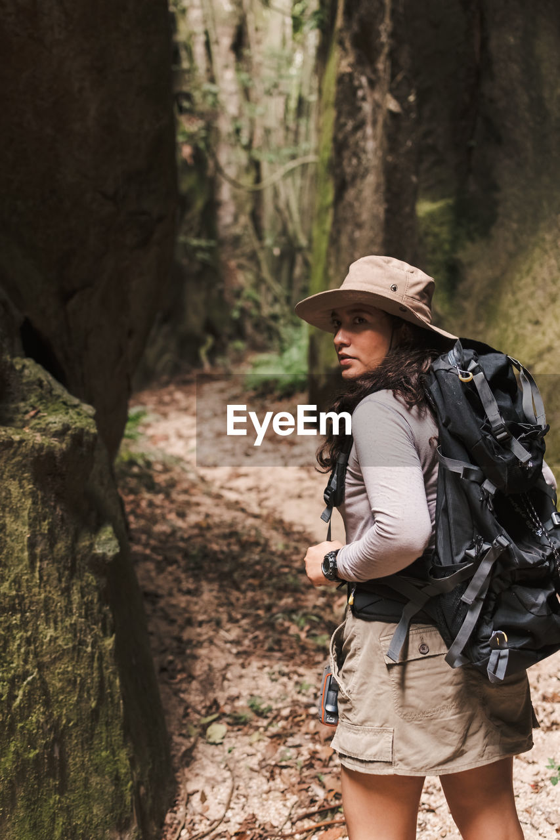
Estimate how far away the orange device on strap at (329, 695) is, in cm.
205.9
